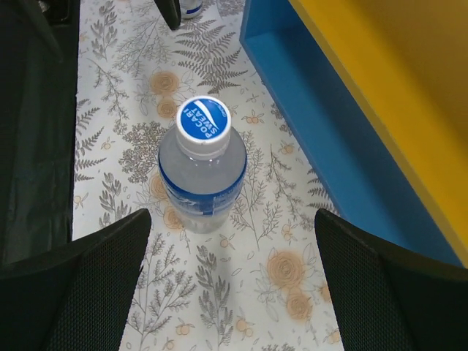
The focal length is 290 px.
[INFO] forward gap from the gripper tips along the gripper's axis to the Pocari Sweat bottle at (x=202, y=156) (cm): 3.1
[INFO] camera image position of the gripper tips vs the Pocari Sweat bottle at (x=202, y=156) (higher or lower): lower
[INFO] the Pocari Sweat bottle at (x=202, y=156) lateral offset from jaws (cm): 1.7 left
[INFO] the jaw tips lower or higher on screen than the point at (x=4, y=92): lower
